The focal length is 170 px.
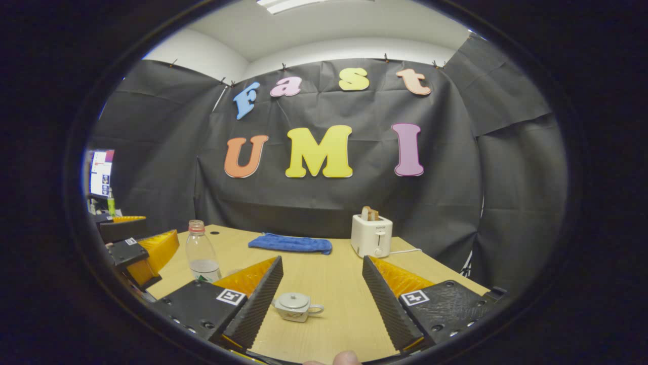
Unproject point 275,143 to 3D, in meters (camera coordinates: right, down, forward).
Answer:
(-0.302, -0.301, 0.899)

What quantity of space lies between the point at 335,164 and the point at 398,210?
412mm

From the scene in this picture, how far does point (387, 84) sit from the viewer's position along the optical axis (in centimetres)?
78.2

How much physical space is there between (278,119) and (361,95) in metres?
0.549

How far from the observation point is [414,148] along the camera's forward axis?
2.248 feet

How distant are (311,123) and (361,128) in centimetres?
28.6

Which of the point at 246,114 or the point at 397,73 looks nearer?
the point at 397,73

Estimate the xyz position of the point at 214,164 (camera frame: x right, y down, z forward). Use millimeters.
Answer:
(-786, -185, 932)

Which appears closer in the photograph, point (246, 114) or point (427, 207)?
point (427, 207)

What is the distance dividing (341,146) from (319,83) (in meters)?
0.577

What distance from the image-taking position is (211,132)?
97.8 cm

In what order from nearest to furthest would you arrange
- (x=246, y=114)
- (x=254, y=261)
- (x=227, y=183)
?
(x=254, y=261), (x=227, y=183), (x=246, y=114)

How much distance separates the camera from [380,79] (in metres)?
0.800

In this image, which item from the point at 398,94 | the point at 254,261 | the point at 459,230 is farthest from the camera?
the point at 398,94

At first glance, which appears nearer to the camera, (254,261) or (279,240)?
(254,261)

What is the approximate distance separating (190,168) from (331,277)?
1242 millimetres

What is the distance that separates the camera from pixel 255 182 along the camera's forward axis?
0.871 metres

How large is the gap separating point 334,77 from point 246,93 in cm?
74.9

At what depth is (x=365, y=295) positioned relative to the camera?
30.0 cm

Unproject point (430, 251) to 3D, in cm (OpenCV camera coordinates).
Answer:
(54.6, 37.8, 64.8)

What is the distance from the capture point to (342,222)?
77.8 centimetres

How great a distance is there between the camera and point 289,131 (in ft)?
2.895

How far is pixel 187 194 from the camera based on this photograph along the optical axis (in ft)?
2.835
